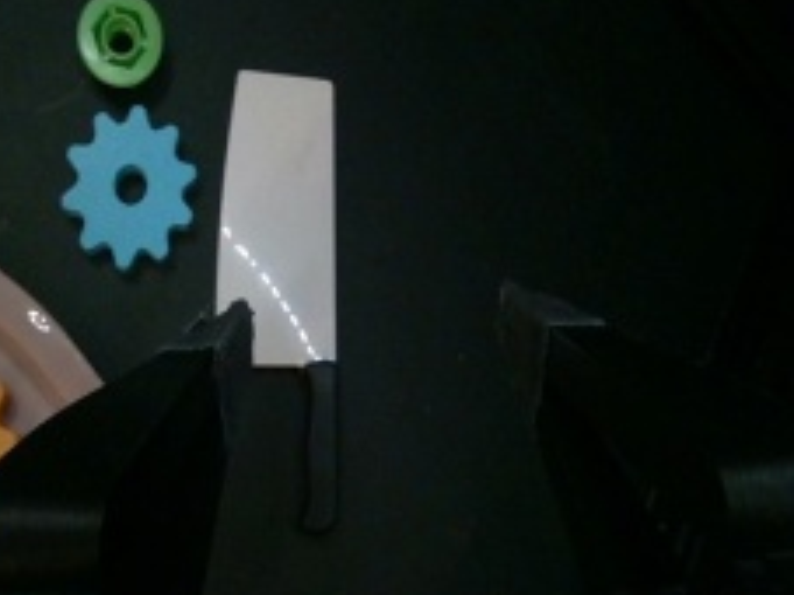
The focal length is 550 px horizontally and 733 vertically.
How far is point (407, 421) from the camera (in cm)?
26.2
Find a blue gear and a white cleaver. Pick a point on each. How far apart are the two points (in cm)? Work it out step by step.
Blue gear: pixel (127, 187), depth ~ 24.5 cm
White cleaver: pixel (285, 222), depth ~ 26.1 cm
Offset in the image plane ~ 7.0 cm
Depth offset = 26.1 - 24.5 = 1.6 cm
Total distance = sqrt(offset in the image plane**2 + depth offset**2) = sqrt(7.0**2 + 1.6**2) = 7.2 cm
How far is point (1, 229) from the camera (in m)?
0.231
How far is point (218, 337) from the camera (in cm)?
12.0
